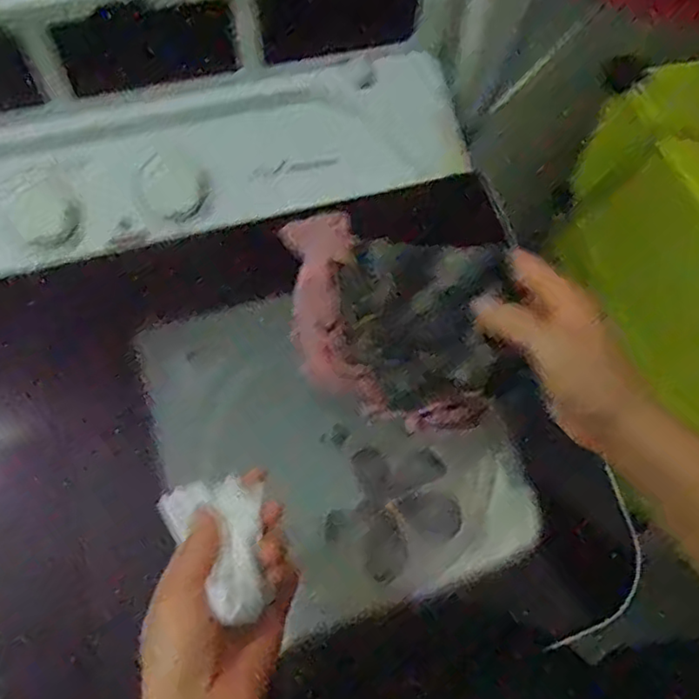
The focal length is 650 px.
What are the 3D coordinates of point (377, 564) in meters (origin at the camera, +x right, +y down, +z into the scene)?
(0.020, 0.150, 0.451)

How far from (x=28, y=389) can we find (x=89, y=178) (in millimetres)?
176

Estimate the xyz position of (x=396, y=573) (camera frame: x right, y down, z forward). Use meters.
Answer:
(0.033, 0.156, 0.450)

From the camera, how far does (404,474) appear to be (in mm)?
473

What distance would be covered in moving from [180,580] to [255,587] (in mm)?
40

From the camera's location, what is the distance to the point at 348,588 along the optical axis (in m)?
0.441

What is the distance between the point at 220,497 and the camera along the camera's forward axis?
37.5 centimetres

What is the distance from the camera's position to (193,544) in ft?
1.171

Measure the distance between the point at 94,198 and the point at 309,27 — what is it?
9.07 inches

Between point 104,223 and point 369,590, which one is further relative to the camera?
point 104,223

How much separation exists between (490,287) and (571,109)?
253 mm

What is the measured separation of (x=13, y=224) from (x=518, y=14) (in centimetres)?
43.4

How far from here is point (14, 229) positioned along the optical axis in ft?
1.677

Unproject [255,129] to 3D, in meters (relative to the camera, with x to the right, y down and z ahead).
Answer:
(-0.080, -0.187, 0.549)

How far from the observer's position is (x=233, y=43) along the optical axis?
1.766 ft

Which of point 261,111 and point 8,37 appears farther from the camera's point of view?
point 261,111

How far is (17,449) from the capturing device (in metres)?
0.498

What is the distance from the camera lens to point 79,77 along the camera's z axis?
51.4 centimetres

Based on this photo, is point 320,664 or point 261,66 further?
point 261,66

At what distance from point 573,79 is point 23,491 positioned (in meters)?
0.540

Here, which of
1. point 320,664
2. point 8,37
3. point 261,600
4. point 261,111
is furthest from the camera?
point 261,111

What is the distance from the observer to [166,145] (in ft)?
1.758

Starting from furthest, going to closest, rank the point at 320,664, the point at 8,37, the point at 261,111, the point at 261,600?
1. the point at 261,111
2. the point at 8,37
3. the point at 320,664
4. the point at 261,600
